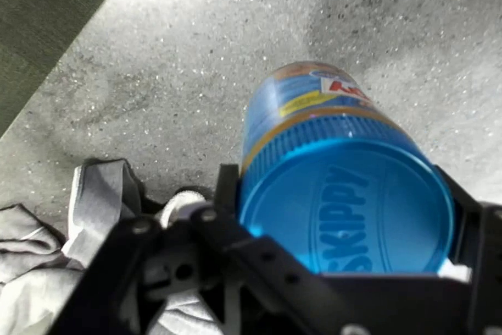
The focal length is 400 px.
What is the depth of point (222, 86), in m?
0.395
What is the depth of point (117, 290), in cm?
8.8
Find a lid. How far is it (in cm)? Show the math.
Location: (350, 202)
Opposite edges: (243, 205), (452, 205)
Apparent size = 452 - 243 = 209 px
True size ≈ 6.7 cm
Depth = focal length · true size / apparent size = 400 · 6.7 / 209 = 12.8 cm
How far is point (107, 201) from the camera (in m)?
0.412
